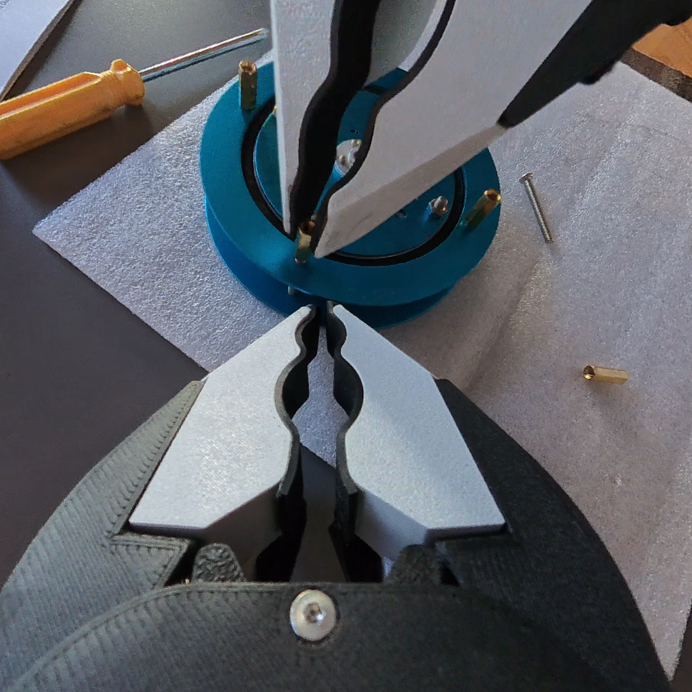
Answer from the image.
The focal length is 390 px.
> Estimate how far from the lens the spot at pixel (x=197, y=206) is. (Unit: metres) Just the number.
0.164
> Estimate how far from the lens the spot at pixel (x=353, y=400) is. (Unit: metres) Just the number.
0.101
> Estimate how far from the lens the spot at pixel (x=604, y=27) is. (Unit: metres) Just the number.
0.065
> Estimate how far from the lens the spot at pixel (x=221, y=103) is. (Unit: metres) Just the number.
0.150
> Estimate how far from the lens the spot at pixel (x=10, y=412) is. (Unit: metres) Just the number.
0.128
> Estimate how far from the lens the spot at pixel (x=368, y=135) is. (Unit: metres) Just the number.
0.092
